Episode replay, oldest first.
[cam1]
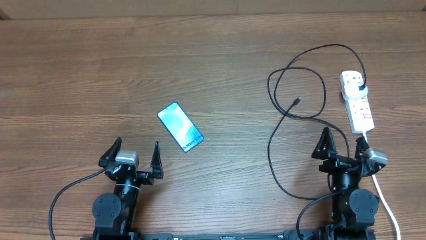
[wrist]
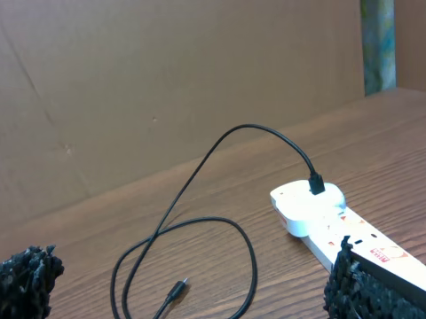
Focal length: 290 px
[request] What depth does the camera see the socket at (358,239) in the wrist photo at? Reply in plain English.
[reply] Seen from the camera, the socket at (358,239) in the wrist photo lies at a depth of 29.4 cm.
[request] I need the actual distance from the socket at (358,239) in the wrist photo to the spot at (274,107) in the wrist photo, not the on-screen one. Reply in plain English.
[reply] As the crow flies, the socket at (358,239) in the wrist photo to the spot at (274,107) in the wrist photo is 40.3 cm.
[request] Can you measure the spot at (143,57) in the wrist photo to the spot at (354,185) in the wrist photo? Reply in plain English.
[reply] The straight-line distance between the spot at (143,57) in the wrist photo and the spot at (354,185) in the wrist photo is 43.0 cm.
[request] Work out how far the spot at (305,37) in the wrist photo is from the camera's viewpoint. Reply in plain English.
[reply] The spot at (305,37) in the wrist photo sits 60.6 cm from the camera.
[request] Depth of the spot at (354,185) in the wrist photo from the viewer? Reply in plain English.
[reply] The camera sees the spot at (354,185) in the wrist photo at a depth of 41.1 cm.
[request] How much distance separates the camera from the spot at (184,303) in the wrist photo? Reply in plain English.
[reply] From the lens, the spot at (184,303) in the wrist photo is about 31.2 cm away.
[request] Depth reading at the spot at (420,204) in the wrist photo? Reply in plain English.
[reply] The camera sees the spot at (420,204) in the wrist photo at a depth of 34.7 cm.
